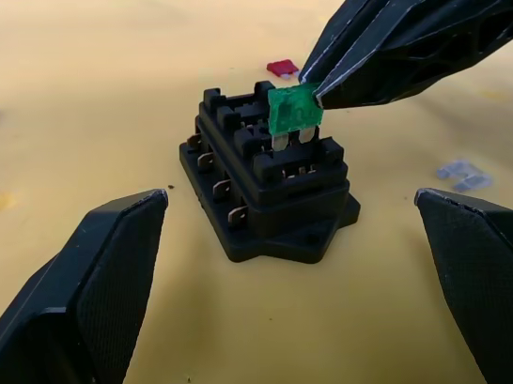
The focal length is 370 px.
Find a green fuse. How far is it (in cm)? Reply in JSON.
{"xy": [293, 110], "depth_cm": 10.4}
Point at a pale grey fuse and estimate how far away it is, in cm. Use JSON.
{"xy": [461, 170], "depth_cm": 17.0}
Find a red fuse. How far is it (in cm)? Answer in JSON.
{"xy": [283, 69], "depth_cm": 24.2}
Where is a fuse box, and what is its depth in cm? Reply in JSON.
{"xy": [267, 182], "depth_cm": 11.5}
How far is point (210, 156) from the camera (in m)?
0.144
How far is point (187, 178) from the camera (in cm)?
15.7
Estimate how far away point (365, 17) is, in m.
0.098
